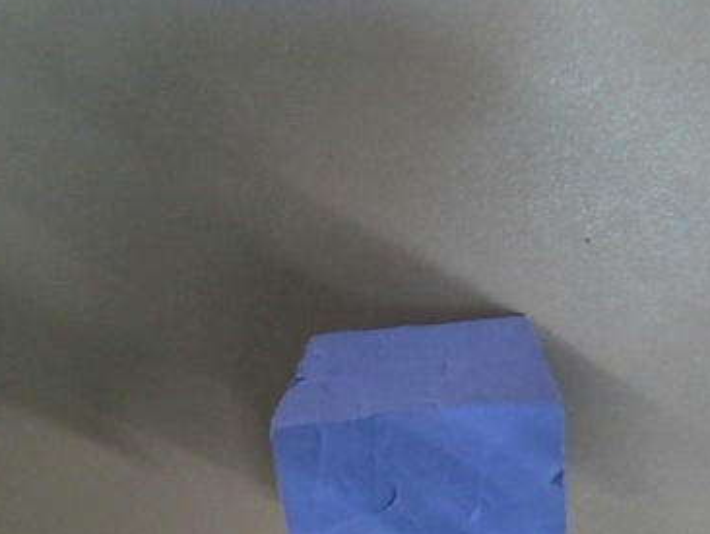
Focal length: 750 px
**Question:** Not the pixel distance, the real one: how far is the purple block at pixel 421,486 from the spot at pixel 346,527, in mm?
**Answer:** ~19 mm.

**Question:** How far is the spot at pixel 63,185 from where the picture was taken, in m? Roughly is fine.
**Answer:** ~0.20 m.

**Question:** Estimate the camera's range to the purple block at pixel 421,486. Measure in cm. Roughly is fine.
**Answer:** ~15 cm.

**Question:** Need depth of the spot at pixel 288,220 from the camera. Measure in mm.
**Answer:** ~198 mm.

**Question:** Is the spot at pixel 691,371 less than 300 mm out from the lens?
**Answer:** Yes.

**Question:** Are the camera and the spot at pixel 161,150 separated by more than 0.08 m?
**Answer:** Yes.

